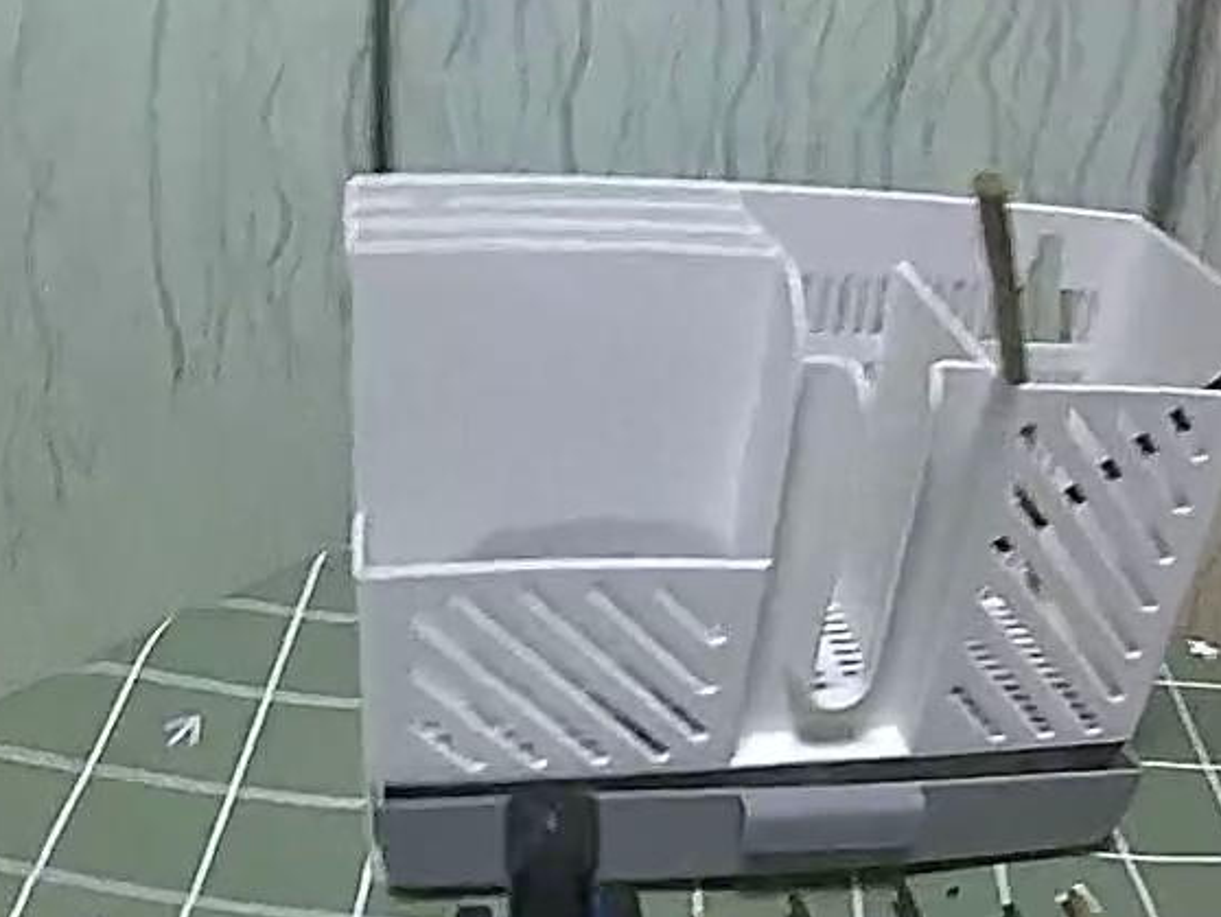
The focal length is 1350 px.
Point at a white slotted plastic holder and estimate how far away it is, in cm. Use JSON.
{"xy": [705, 480], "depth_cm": 33.6}
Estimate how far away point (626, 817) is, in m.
0.372
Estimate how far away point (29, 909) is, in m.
0.365
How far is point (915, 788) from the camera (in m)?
0.373
